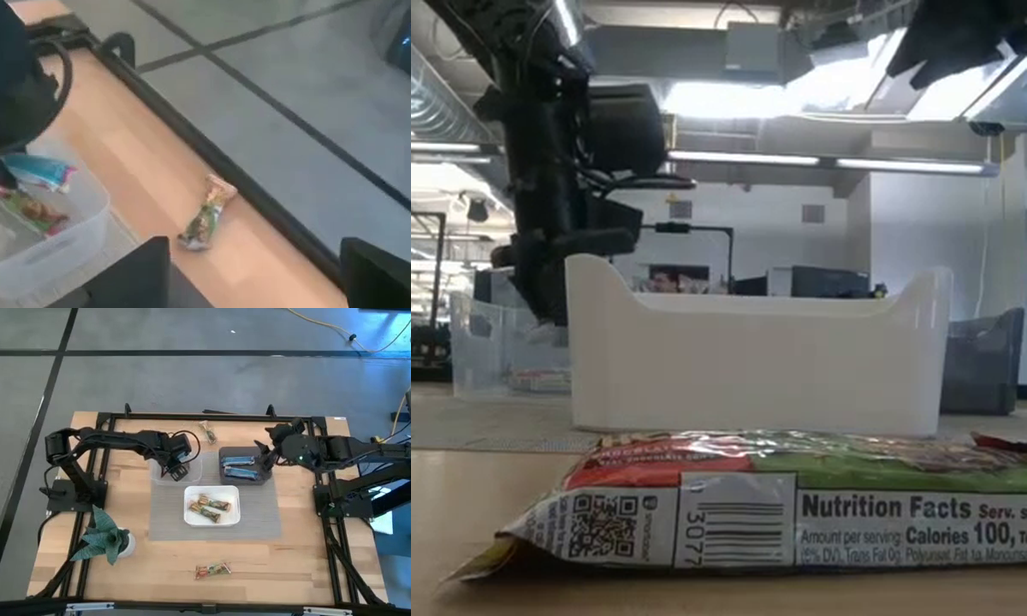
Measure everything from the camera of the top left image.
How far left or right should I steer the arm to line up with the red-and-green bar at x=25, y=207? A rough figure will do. 0.23 metres left
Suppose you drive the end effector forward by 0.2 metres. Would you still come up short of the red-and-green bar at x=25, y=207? yes
